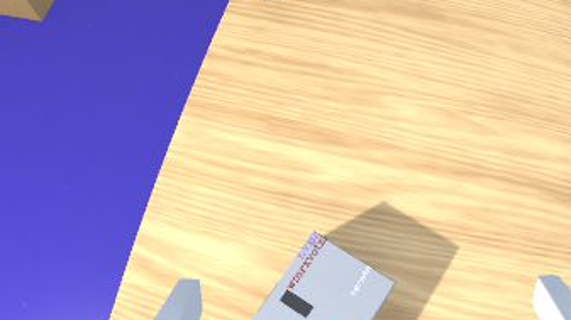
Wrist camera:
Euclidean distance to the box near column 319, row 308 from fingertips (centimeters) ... 18
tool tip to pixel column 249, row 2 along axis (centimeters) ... 32
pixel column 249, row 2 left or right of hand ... left
